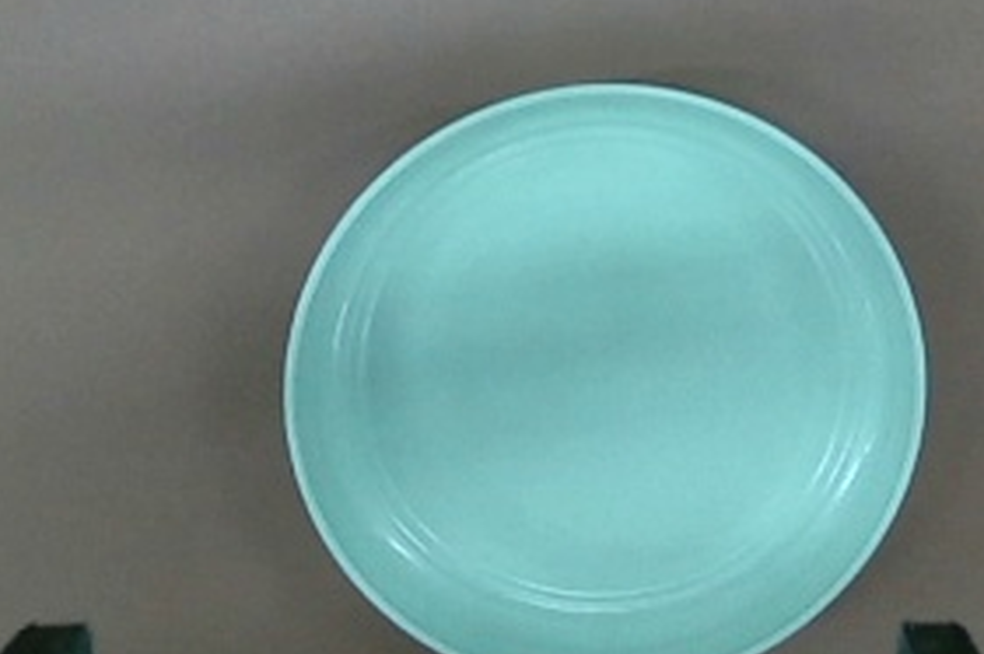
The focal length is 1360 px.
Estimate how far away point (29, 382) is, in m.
0.439
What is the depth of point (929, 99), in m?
0.431
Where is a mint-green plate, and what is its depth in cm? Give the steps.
Pixel: (611, 344)
Edge pixels: (288, 388), (922, 388)
Span in pixels = 922 - 288 = 634 px
True span ~ 19.6 cm
Depth = focal length * true span / span in pixels = 1360 * 19.6 / 634 = 42.0 cm
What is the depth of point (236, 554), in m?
0.451
